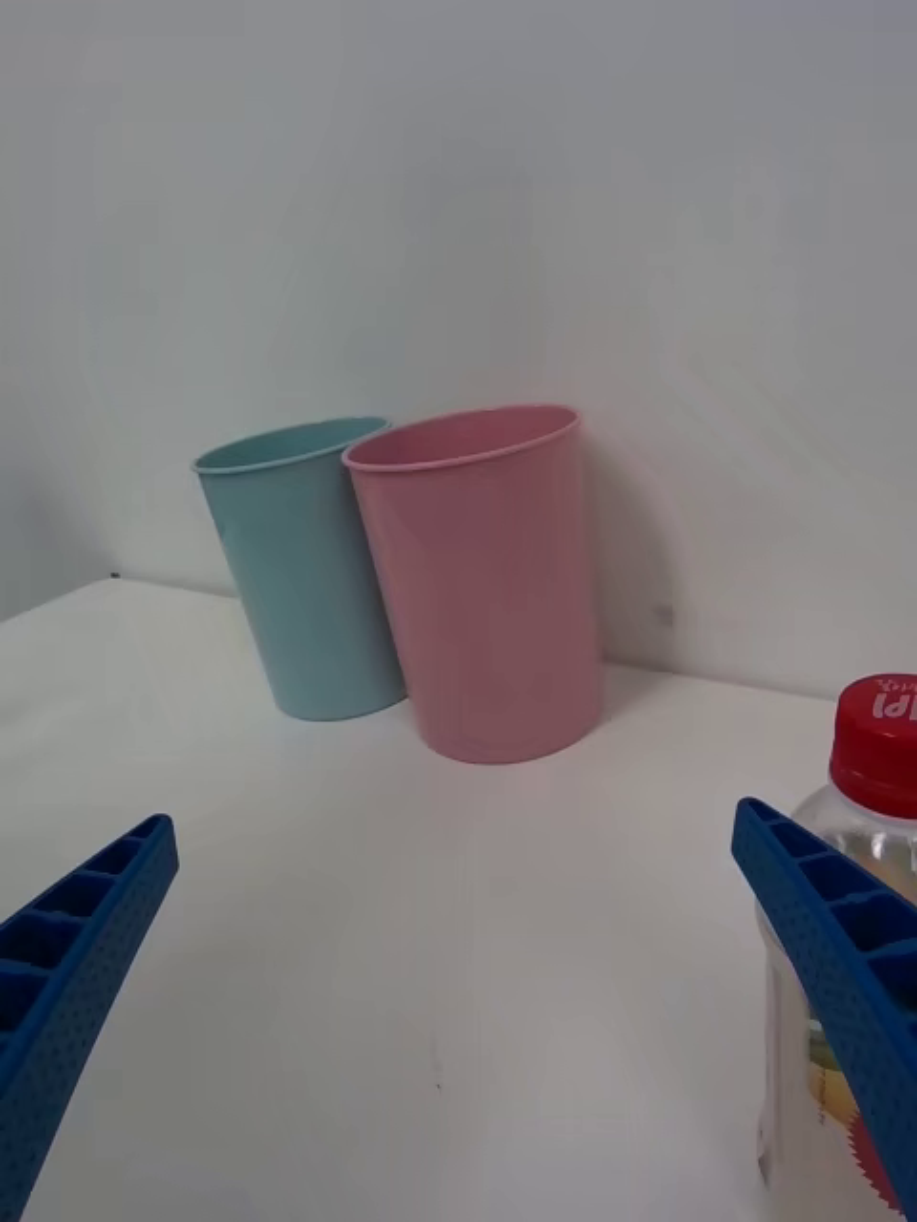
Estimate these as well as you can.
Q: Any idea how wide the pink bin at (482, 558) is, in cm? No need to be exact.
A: roughly 14 centimeters
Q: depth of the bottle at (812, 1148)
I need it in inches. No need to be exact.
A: Estimated at 9 inches.
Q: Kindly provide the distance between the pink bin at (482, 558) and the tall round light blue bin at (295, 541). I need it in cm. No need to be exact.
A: Just about 16 centimeters.
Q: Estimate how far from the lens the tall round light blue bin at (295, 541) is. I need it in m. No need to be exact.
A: Maybe 0.56 meters.
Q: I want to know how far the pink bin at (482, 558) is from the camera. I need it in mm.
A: Roughly 464 millimeters.
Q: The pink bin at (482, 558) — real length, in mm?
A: 265 millimeters, roughly.
